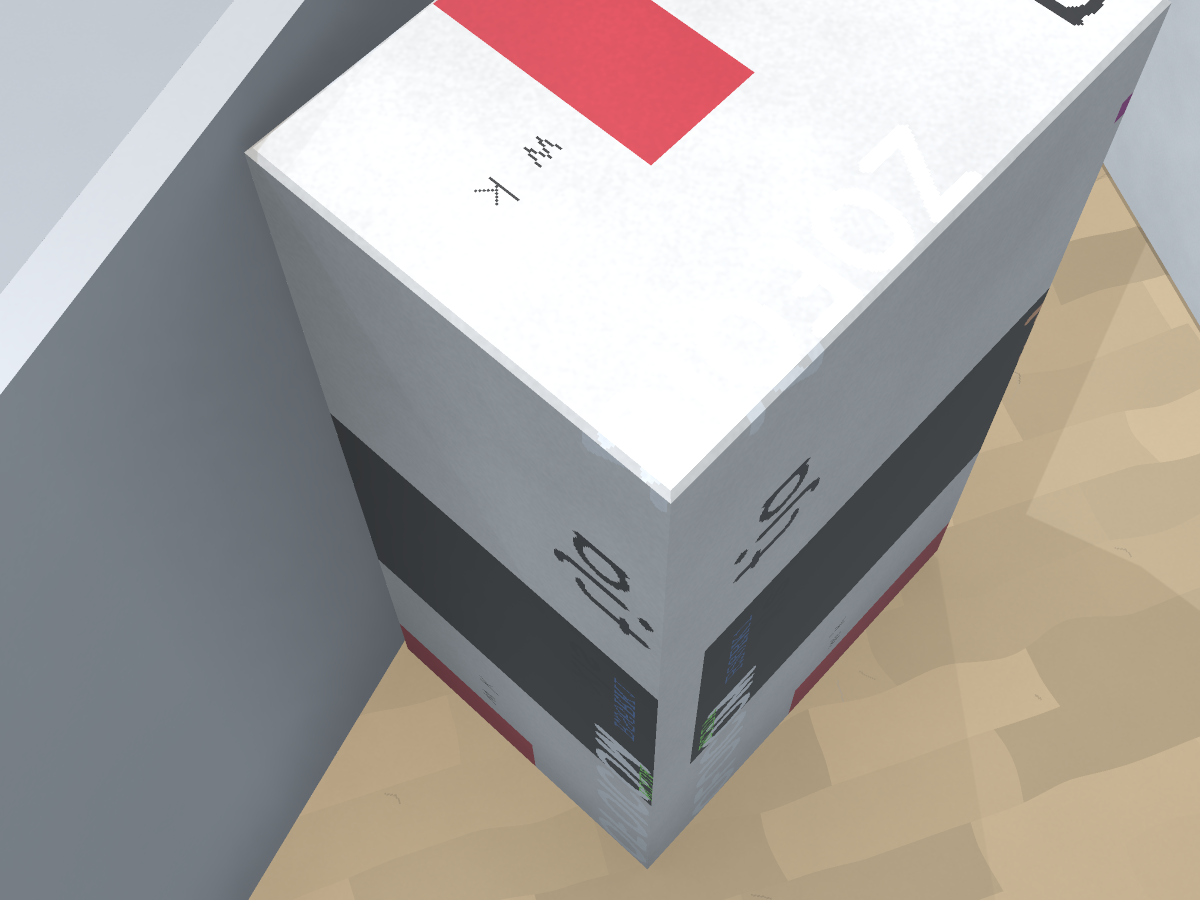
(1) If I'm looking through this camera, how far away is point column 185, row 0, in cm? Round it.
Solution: 41cm
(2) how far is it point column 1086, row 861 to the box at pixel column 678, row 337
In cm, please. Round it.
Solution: 18cm
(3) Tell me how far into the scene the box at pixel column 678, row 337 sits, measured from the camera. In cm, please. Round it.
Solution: 18cm
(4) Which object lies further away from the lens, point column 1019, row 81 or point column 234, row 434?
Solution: Point column 234, row 434
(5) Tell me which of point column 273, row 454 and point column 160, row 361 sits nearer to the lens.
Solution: Point column 160, row 361
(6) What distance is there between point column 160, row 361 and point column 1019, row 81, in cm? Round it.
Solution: 10cm
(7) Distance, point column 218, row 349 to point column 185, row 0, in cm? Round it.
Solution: 23cm
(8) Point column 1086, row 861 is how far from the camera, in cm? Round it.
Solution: 31cm
